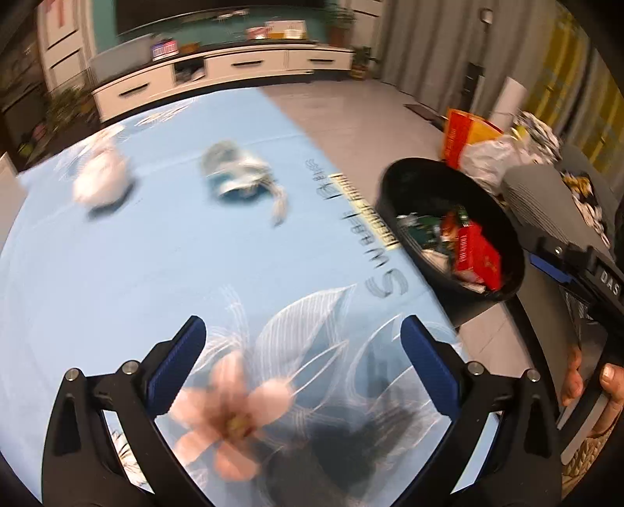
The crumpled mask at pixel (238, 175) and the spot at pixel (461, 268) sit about 0.250 m from each other.
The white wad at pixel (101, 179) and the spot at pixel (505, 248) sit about 0.516 m from each other.
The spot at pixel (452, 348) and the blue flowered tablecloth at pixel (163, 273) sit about 0.201 m from each other.
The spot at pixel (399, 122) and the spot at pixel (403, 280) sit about 1.575 m from each other.
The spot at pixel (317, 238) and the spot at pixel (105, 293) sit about 0.198 m from each other.
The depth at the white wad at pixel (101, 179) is 0.178 m.
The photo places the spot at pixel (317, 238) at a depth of 0.205 m.
